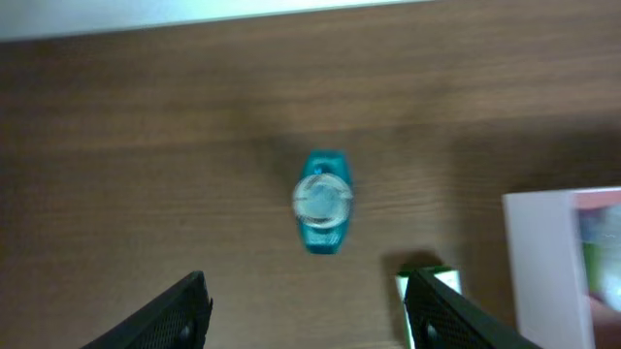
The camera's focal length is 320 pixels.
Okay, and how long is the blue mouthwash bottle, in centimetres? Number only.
7.3
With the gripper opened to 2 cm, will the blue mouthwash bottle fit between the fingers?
nope
